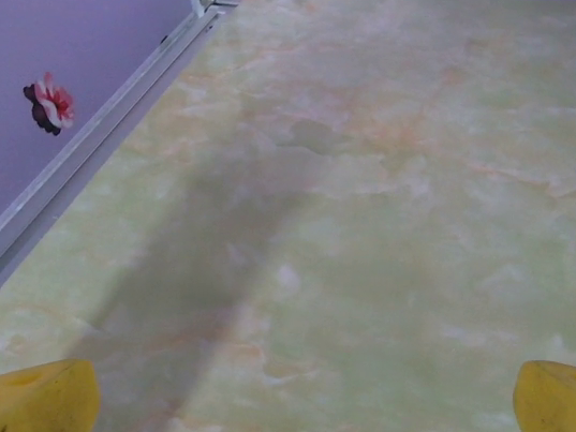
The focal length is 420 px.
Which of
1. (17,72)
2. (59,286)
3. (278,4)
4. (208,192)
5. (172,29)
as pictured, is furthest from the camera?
(172,29)

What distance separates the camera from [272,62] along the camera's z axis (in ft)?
1.02

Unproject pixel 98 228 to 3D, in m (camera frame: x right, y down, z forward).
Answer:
(-0.100, 0.007, 0.224)

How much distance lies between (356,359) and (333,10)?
298 millimetres

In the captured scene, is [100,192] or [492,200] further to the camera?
[100,192]

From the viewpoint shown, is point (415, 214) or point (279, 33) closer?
point (415, 214)

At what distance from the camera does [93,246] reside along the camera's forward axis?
0.22m

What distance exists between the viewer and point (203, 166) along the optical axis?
0.25 metres

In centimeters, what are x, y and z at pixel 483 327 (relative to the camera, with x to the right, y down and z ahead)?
(8.2, 4.7, 17.3)

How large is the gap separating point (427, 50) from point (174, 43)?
0.23m

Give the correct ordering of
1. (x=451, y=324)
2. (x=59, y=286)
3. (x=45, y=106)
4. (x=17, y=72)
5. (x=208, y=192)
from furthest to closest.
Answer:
(x=45, y=106) → (x=17, y=72) → (x=208, y=192) → (x=59, y=286) → (x=451, y=324)

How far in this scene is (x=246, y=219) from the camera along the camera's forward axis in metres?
0.22

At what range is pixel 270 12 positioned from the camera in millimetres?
361

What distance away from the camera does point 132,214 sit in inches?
8.98

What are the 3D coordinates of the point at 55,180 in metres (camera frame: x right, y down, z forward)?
(-0.157, -0.024, 0.288)

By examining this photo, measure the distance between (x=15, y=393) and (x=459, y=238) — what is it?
0.18 metres

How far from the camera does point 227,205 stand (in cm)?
22.7

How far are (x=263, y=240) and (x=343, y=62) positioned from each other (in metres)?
0.16

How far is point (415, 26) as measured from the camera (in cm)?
32.9

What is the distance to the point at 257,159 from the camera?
0.813ft

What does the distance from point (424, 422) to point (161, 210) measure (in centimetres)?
16.1

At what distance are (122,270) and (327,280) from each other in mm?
99

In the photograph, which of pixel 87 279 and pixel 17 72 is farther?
pixel 17 72
